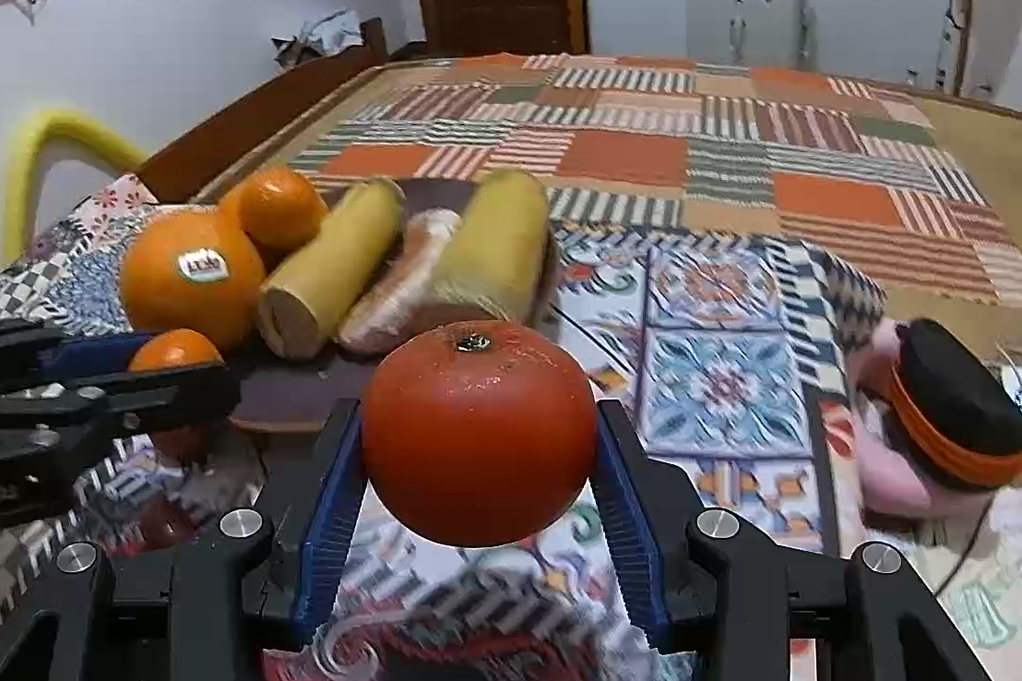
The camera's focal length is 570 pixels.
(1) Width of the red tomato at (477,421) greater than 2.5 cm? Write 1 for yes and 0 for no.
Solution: 1
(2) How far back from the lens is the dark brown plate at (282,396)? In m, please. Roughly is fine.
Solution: 0.22 m
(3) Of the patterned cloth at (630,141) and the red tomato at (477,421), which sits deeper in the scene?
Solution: the patterned cloth
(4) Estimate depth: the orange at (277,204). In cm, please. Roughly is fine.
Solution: 24 cm
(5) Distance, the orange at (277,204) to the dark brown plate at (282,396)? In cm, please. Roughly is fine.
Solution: 8 cm
